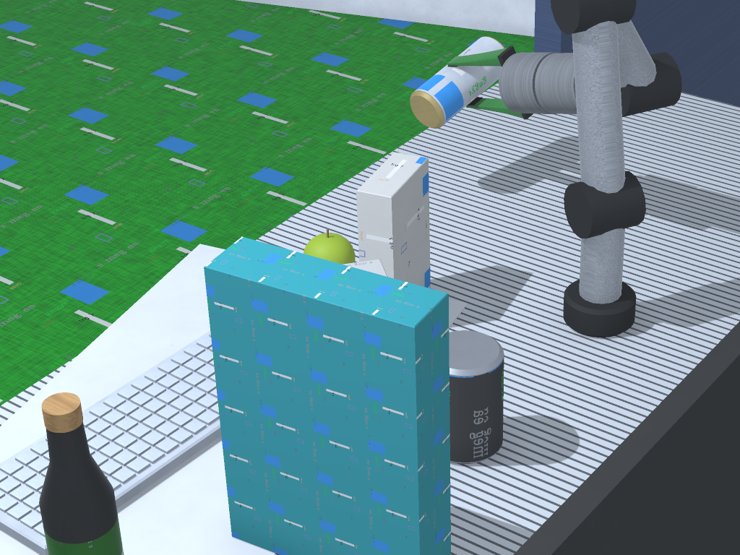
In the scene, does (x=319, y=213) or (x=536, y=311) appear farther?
(x=319, y=213)

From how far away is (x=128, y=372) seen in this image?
166.0 centimetres

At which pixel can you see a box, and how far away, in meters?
[330,405], 1.281 meters

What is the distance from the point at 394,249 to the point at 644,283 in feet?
1.02

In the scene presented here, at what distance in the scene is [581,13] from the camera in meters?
1.53

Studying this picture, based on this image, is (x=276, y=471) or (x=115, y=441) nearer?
(x=276, y=471)

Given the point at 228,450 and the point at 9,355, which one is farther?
the point at 9,355

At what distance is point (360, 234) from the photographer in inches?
65.11

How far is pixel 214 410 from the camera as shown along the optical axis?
157.0 centimetres

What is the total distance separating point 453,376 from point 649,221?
0.54 metres

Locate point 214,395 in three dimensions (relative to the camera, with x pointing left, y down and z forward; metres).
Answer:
(0.157, 0.119, 1.592)

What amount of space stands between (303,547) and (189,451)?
19.6cm

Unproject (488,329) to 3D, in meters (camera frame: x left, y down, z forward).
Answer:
(-0.129, 0.057, 1.707)

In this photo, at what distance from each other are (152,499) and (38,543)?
0.12 metres

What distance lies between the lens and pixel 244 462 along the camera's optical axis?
4.498 ft

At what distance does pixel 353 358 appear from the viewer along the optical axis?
124.2cm

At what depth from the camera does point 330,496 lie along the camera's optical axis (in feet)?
4.38

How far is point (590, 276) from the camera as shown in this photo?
1.67m
